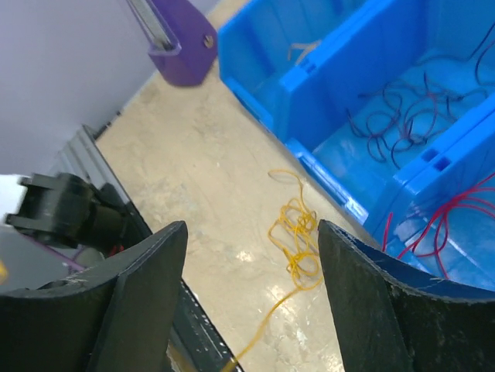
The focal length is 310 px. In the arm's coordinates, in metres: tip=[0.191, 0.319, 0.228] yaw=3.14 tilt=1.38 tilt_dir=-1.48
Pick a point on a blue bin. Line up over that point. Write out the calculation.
Blue bin: at (380, 46)
Going straight down, the gripper lands at: (340, 290)
Gap right in the image ≈ 0.090 m
Gap up in the image ≈ 0.230 m
Image right, in the arm's axes = (cos(yaw), sin(yaw)) = (cos(3.14), sin(3.14)) = (-1.000, 0.002)
Image up, in the arm's axes = (-sin(yaw), cos(yaw)) = (-0.002, -1.000)
Move = gap right × image right + gap up × image up = 0.090 × (-1.000, 0.002) + 0.230 × (-0.002, -1.000) = (-0.090, -0.230) m
Goal = tip + move = (0.191, 0.319) + (-0.090, -0.230) = (0.101, 0.089) m
Distance to move = √((-0.090)² + (-0.230)²) = 0.247 m
Lined up to begin with (within 0.02 m)? 0.247 ≥ 0.02, so no
